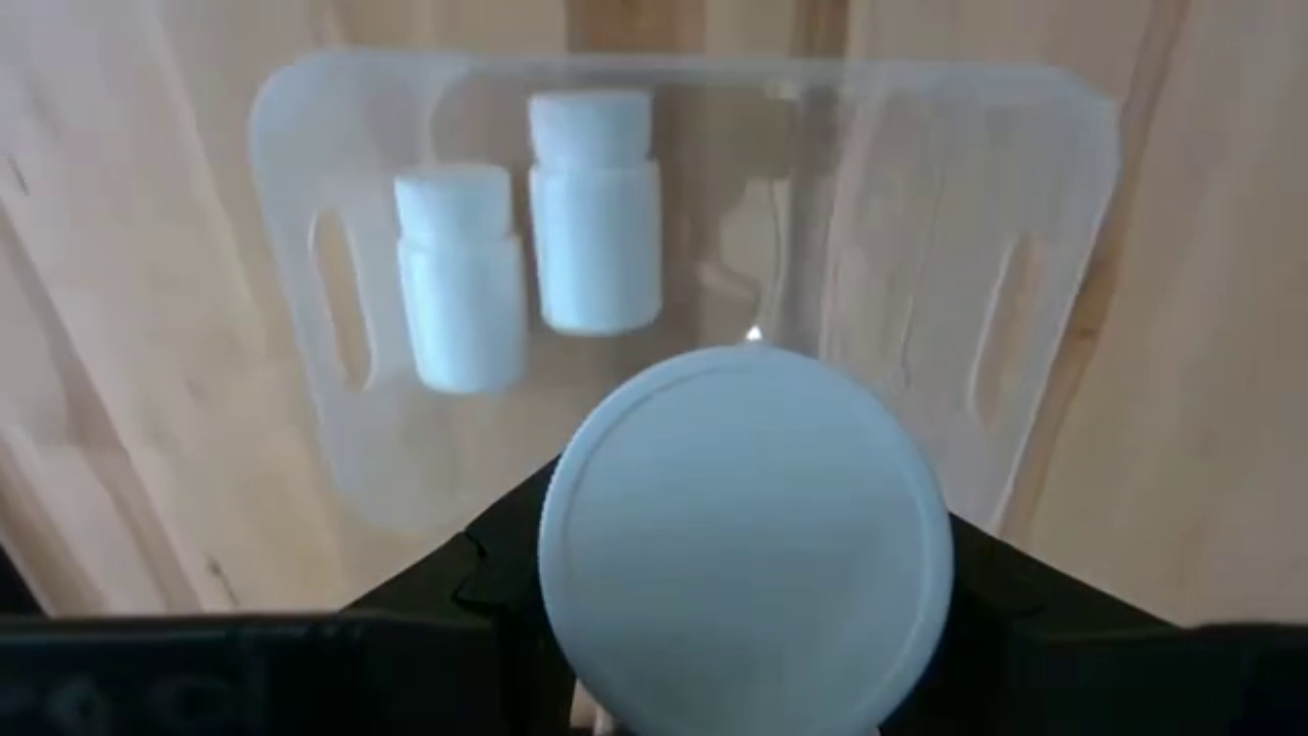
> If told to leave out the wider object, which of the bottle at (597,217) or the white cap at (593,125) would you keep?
The white cap
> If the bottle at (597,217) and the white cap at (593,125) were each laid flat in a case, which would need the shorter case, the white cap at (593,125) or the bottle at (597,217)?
The white cap
